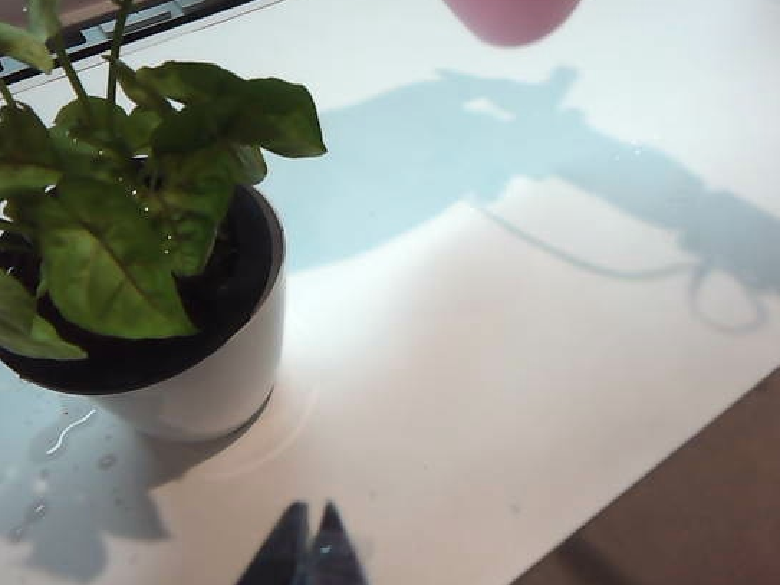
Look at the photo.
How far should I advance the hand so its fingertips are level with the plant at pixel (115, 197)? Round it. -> 13 centimeters.
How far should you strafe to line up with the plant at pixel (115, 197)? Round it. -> Left: 8 centimeters.
